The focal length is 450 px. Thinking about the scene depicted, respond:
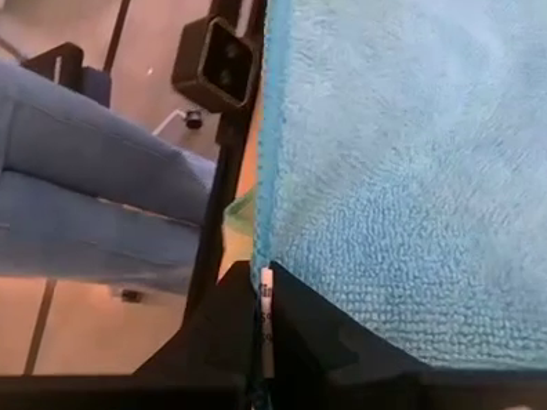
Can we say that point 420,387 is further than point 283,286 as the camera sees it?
No

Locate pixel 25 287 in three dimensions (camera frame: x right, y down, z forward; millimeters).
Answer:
(-1090, 366, 1847)

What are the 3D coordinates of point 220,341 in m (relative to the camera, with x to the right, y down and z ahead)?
(-0.008, 0.020, 0.066)

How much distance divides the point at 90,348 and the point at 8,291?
677mm

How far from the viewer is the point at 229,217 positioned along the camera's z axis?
23.9 centimetres

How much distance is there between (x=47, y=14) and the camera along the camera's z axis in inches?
94.51

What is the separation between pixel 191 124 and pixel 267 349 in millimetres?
1472

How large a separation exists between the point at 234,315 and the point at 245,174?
0.703 feet

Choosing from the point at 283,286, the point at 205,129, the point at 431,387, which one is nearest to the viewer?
the point at 431,387

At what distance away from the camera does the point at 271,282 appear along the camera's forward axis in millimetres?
93

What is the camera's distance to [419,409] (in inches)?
1.53

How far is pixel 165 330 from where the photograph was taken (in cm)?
136.8

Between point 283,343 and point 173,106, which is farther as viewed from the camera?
point 173,106

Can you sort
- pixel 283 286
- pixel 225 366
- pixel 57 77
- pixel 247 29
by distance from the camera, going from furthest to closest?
pixel 57 77 → pixel 247 29 → pixel 283 286 → pixel 225 366

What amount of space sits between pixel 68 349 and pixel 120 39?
1.328m

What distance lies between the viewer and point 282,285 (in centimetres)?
9.1

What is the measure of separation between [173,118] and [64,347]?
958 mm

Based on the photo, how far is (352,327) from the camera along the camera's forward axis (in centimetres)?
7.3

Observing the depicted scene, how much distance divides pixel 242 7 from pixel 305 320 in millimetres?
294

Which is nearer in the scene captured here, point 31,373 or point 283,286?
point 283,286

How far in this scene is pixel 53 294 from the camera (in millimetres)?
1738

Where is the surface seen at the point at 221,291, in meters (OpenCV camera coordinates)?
(-0.010, 0.017, 0.087)

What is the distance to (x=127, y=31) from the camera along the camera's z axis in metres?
1.908
